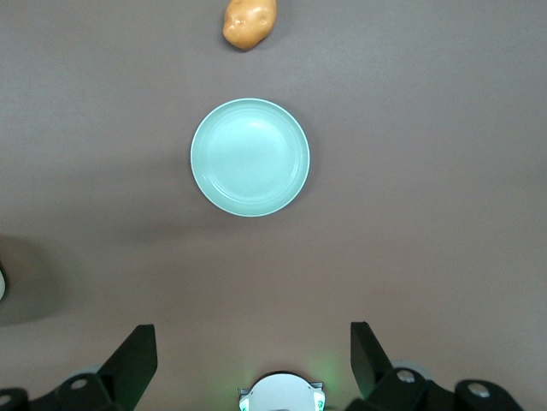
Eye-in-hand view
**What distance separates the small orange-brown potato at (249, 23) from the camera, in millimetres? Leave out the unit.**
463

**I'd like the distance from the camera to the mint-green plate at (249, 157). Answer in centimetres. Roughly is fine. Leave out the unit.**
56

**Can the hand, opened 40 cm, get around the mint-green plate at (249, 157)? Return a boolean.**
true

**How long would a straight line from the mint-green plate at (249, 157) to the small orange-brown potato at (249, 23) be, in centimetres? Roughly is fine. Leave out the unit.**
20

